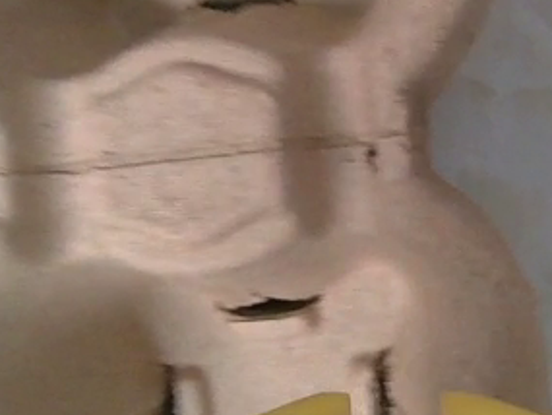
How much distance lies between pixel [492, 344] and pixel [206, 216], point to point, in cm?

Estimated: 4.8 cm.

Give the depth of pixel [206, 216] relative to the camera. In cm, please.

About 12.2 cm from the camera.

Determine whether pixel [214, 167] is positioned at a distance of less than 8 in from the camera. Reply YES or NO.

YES

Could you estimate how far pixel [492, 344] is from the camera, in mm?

Somewhere near 115 mm.

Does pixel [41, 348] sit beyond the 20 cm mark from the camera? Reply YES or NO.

NO

